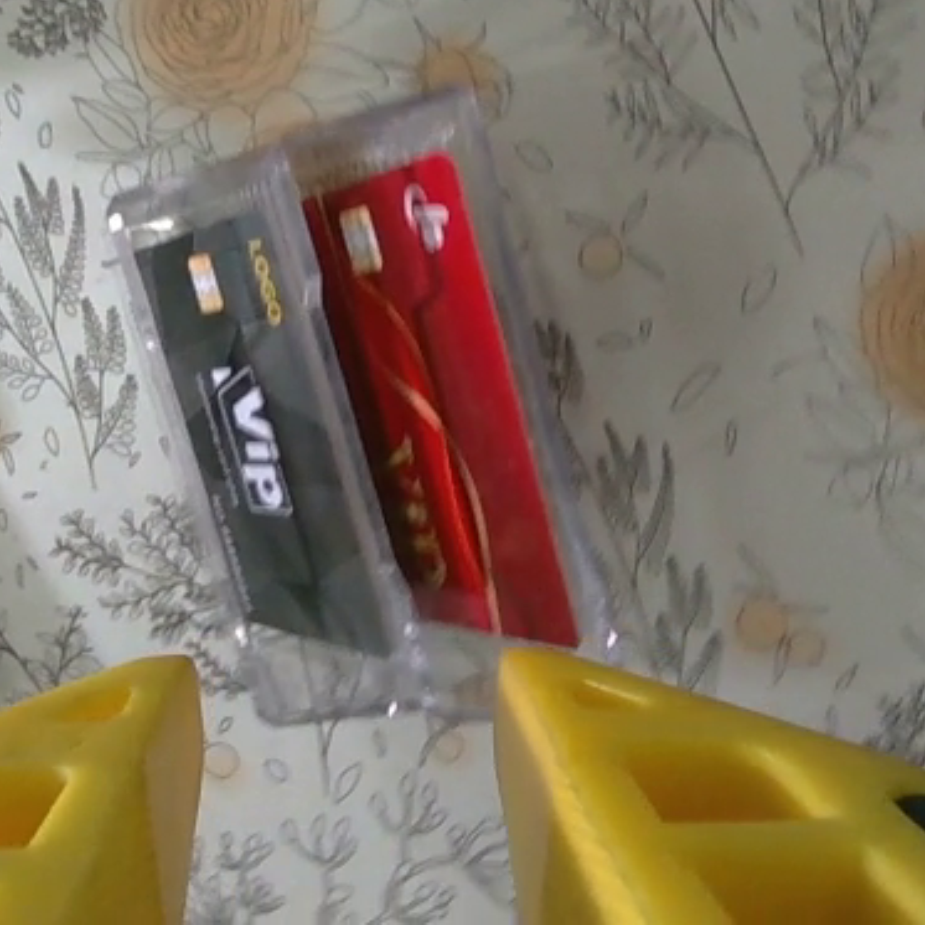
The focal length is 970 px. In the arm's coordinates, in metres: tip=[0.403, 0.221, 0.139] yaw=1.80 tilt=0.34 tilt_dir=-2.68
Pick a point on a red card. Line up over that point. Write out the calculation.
Red card: pixel (442, 417)
Where the gripper would land: (379, 486)
Error right in the image ≈ 0.011 m
Error up in the image ≈ 0.012 m
Image right, in the arm's axes = (cos(yaw), sin(yaw)) = (cos(1.80), sin(1.80)) = (-0.227, 0.974)
Image up, in the arm's axes = (-sin(yaw), cos(yaw)) = (-0.974, -0.227)
Move = error right × image right + error up × image up = 0.011 × (-0.227, 0.974) + 0.012 × (-0.974, -0.227) = (-0.014, 0.008) m
Target = tip + move = (0.403, 0.221) + (-0.014, 0.008) = (0.389, 0.229) m
Length of the move = √((-0.014)² + 0.008²) = 0.016 m
Lined up to begin with (within 0.02 m)? 0.016 < 0.02, so yes
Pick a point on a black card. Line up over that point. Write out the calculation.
Black card: pixel (239, 430)
Where the gripper would land: (379, 486)
Error right in the image ≈ -0.028 m
Error up in the image ≈ 0.006 m
Image right, in the arm's axes = (cos(yaw), sin(yaw)) = (cos(1.80), sin(1.80)) = (-0.227, 0.974)
Image up, in the arm's axes = (-sin(yaw), cos(yaw)) = (-0.974, -0.227)
Move = error right × image right + error up × image up = -0.028 × (-0.227, 0.974) + 0.006 × (-0.974, -0.227) = (0.001, -0.029) m
Target = tip + move = (0.403, 0.221) + (0.001, -0.029) = (0.404, 0.192) m
Length of the move = √(0.001² + (-0.029)²) = 0.029 m
Lined up to begin with (within 0.02 m)? 0.029 ≥ 0.02, so no
